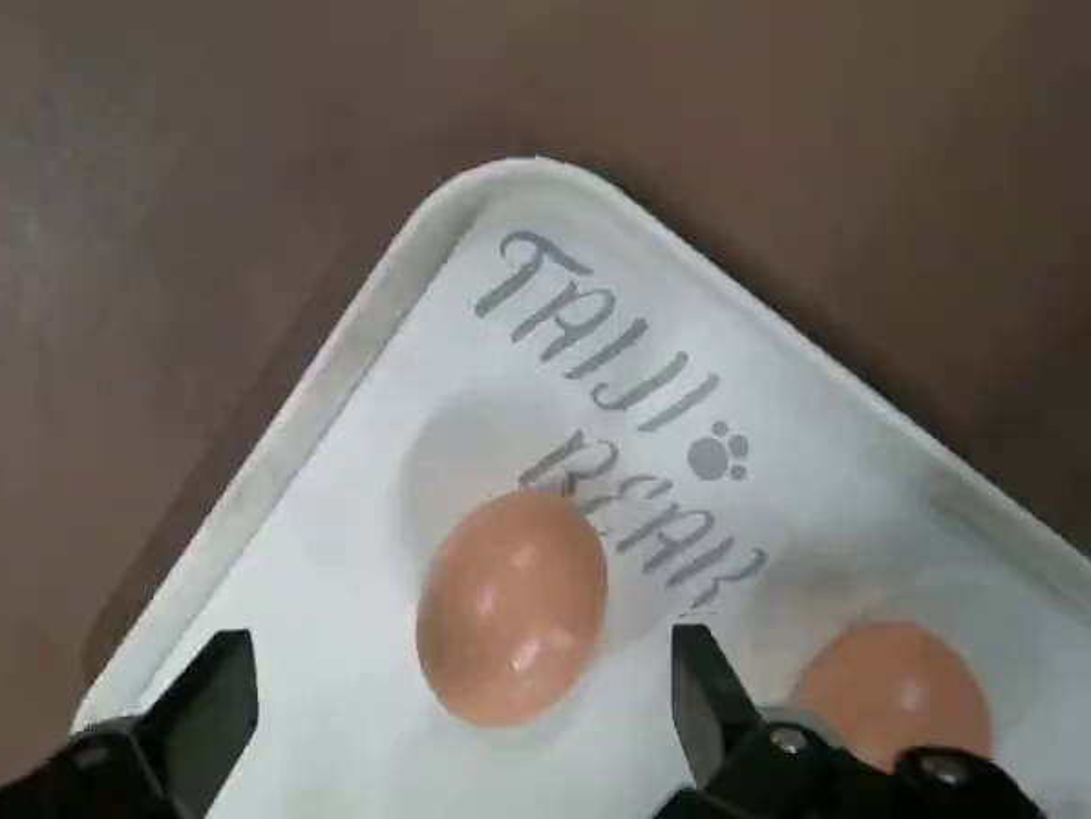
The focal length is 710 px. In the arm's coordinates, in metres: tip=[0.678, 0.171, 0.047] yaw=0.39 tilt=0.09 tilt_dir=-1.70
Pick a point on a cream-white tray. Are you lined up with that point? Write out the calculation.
Cream-white tray: pixel (379, 364)
Spot straight below the gripper: (469, 631)
Error right in the image: about -0.025 m
Error up in the image: about 0.054 m
Image right, in the arm's axes = (cos(yaw), sin(yaw)) = (cos(0.39), sin(0.39)) = (0.925, 0.380)
Image up, in the arm's axes = (-sin(yaw), cos(yaw)) = (-0.380, 0.925)
Move = error right * image right + error up * image up = -0.025 * (0.925, 0.380) + 0.054 * (-0.380, 0.925) = (-0.044, 0.040) m
Goal = tip + move = (0.678, 0.171) + (-0.044, 0.040) = (0.634, 0.211) m
Distance to move = sqrt((-0.044)^2 + 0.040^2) = 0.059 m
Lined up (within 0.02 m)? 0.059 >= 0.02, so no
